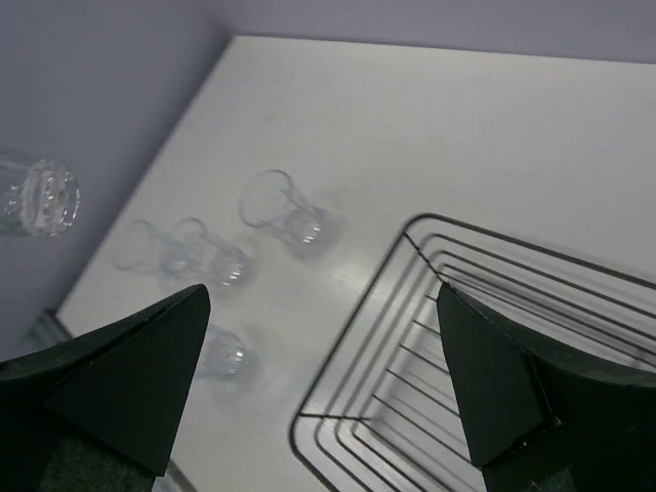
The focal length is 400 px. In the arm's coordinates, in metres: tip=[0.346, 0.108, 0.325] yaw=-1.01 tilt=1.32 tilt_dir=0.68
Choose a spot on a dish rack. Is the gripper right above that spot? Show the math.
Dish rack: pixel (376, 425)
Going straight down, the gripper lands at: (466, 378)
Offset right in the picture ~ -0.101 m
Offset up in the picture ~ -0.045 m
Picture right, in the arm's axes = (cos(yaw), sin(yaw)) = (cos(-1.01), sin(-1.01)) = (0.532, -0.847)
Picture up, in the arm's axes = (-sin(yaw), cos(yaw)) = (0.847, 0.532)
Move = offset right * picture right + offset up * picture up = -0.101 * (0.532, -0.847) + (-0.045) * (0.847, 0.532) = (-0.092, 0.062) m
Target = tip + move = (0.346, 0.108) + (-0.092, 0.062) = (0.254, 0.170) m
Distance to move = sqrt((-0.092)**2 + 0.062**2) = 0.111 m
Lined up (within 0.02 m)? 0.111 >= 0.02, so no
